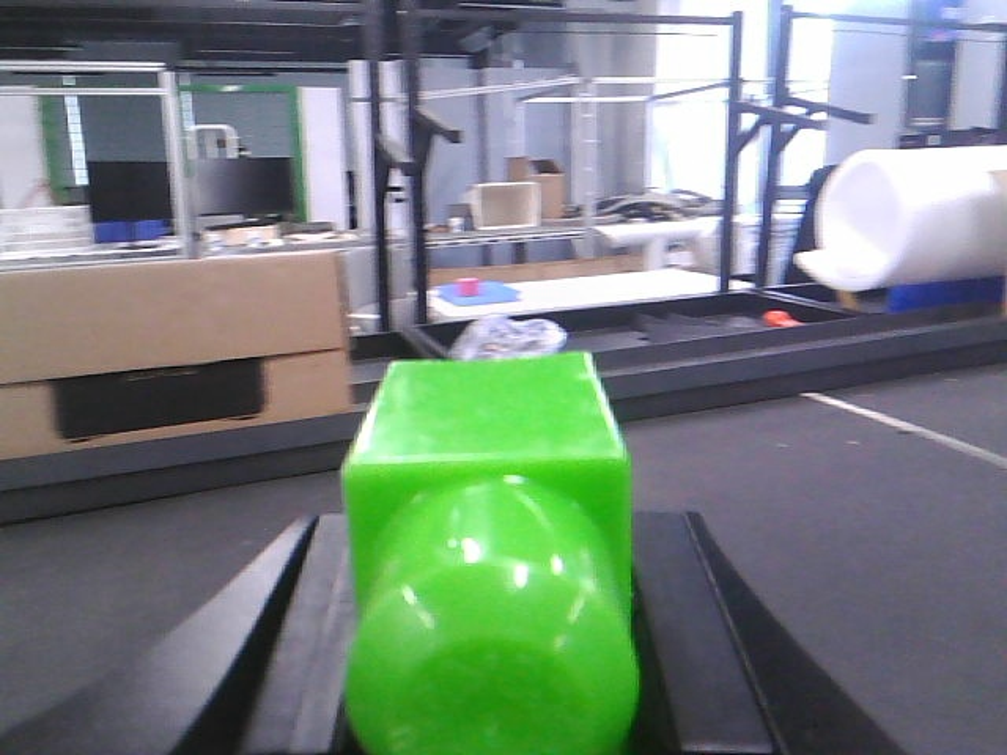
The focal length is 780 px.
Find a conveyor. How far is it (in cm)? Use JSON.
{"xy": [881, 504], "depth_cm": 87.4}
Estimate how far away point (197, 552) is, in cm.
82.3
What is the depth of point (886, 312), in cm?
165.1
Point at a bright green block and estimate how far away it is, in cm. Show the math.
Location: (488, 456)
Opposite edges: (351, 557), (631, 553)
Size in the image = √((631 - 351)² + (557 - 553)²) = 280 px
True size ≈ 3.3 cm
Distance = focal length · true size / size in the image = 780 · 3.3 / 280 = 9.2 cm
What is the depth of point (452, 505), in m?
0.089
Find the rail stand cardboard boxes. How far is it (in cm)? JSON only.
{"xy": [173, 354], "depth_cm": 92.3}
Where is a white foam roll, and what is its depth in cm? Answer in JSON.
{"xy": [913, 213], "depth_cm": 137.8}
